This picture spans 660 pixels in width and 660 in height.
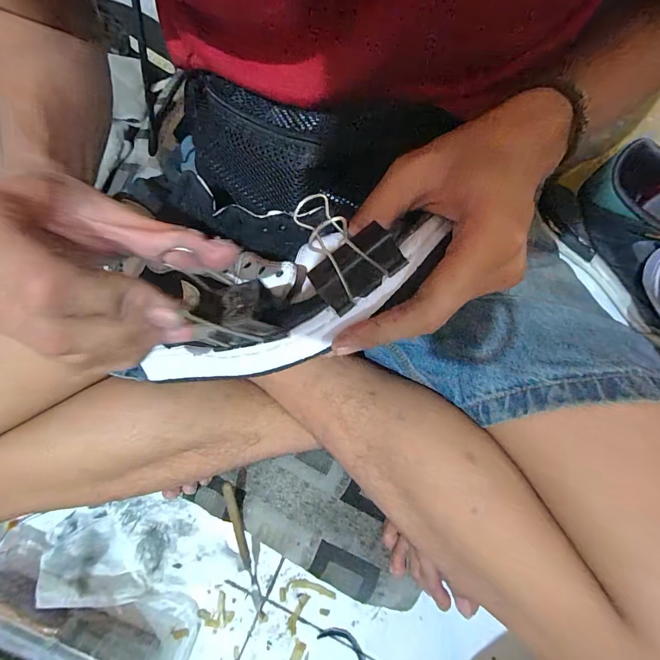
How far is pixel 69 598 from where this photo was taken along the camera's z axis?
36.2 cm

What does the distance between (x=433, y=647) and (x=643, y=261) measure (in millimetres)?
483

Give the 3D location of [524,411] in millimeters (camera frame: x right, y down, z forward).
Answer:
(129, 54, 248)

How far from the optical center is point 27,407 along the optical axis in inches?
11.54

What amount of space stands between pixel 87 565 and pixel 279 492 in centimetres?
21.4

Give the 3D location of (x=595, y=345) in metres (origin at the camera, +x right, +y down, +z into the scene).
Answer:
(0.180, 0.010, 0.254)

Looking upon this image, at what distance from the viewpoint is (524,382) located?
256mm

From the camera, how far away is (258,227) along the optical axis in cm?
25.4

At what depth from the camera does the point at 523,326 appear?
0.275 metres

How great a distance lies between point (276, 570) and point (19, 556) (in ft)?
0.943

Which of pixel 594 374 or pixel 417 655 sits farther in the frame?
pixel 417 655

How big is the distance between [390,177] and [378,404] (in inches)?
6.89

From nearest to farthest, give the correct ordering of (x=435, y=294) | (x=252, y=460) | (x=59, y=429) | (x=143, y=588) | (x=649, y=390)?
(x=435, y=294), (x=649, y=390), (x=59, y=429), (x=252, y=460), (x=143, y=588)

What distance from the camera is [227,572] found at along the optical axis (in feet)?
1.323

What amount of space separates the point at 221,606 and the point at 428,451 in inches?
12.32

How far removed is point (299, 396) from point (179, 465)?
122 mm

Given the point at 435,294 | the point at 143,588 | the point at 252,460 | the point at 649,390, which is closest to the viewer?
the point at 435,294

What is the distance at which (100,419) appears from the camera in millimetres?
294

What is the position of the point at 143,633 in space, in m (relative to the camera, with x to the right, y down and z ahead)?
(-0.196, 0.317, 0.383)

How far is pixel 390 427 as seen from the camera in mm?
280

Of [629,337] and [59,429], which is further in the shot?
[59,429]

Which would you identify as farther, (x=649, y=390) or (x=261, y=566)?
(x=261, y=566)

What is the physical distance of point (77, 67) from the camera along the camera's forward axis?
0.864ft
